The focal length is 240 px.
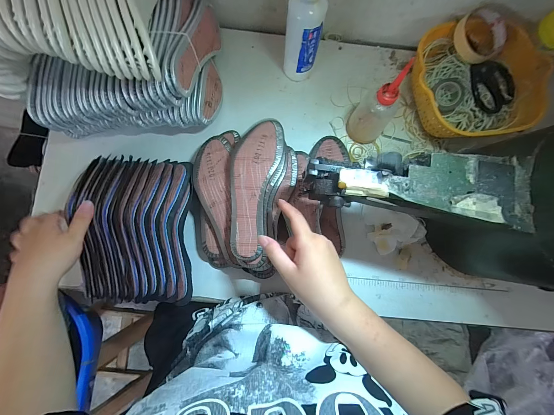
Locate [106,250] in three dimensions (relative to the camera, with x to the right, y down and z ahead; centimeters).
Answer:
(-26.7, 6.7, 38.3)

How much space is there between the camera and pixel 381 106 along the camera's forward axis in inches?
14.73

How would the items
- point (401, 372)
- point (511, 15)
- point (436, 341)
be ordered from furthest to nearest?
point (436, 341) > point (511, 15) > point (401, 372)

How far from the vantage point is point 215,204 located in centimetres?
40.1

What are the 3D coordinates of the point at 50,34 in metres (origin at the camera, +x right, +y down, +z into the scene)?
(-0.235, -0.179, 0.254)

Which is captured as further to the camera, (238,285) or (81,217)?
(238,285)

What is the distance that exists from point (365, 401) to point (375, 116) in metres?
0.38

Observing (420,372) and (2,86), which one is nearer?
(420,372)

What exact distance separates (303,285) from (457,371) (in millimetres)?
1303

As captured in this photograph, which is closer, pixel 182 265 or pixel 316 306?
pixel 316 306

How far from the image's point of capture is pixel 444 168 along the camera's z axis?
0.914 ft

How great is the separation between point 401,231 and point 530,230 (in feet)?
0.60

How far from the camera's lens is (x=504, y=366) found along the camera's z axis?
1.05 m

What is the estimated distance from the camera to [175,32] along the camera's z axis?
0.34m

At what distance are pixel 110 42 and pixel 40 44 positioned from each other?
0.222ft

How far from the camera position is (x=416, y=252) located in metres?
0.45

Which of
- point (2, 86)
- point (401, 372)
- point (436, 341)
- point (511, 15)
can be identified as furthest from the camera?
point (436, 341)

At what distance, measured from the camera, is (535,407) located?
1.02 metres

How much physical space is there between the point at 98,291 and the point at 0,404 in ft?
0.47

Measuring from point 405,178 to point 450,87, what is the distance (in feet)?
0.92

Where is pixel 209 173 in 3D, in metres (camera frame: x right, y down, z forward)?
(-0.110, -0.056, 0.398)

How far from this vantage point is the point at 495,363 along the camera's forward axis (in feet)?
3.47

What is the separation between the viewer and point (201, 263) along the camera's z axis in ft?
1.42
